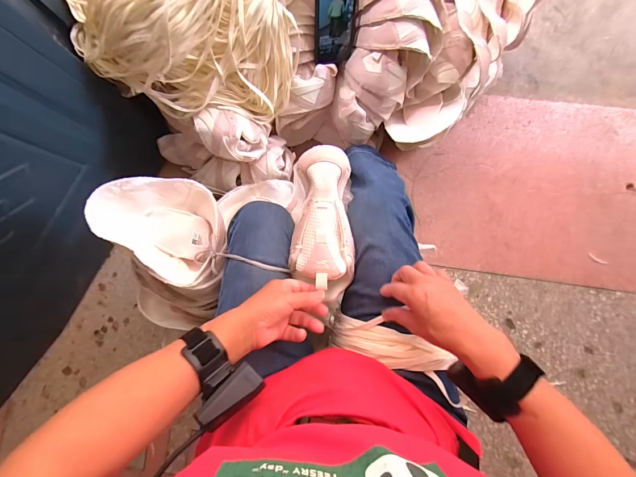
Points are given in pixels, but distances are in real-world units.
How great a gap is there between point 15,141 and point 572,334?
1302 millimetres

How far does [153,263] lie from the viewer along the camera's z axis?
1.682 feet

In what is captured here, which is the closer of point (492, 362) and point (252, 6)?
point (492, 362)

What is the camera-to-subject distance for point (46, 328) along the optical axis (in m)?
0.864

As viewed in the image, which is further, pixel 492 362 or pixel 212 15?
pixel 212 15

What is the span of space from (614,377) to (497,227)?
0.485 metres

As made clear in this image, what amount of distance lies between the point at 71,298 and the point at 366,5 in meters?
1.020

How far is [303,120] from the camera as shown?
73.7cm

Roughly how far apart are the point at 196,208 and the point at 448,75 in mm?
592

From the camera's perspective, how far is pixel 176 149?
2.597ft

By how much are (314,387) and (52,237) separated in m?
0.715

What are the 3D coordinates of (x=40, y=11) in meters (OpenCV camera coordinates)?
(-0.463, -0.377, 0.526)

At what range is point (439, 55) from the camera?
0.659m

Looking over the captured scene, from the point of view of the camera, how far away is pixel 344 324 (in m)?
0.474

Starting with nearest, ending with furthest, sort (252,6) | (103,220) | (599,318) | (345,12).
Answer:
(103,220), (252,6), (345,12), (599,318)

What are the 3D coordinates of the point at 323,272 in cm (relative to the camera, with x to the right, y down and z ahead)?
(0.7, 4.6, 43.4)

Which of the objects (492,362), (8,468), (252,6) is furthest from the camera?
(252,6)

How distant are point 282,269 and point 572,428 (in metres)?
0.352

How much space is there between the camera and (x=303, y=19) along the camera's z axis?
59.2 cm

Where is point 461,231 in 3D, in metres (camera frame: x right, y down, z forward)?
(0.394, -0.019, 0.864)

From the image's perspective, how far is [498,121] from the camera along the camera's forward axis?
88.9 centimetres

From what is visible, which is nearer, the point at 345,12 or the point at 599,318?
the point at 345,12

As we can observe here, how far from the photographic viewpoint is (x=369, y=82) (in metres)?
0.647
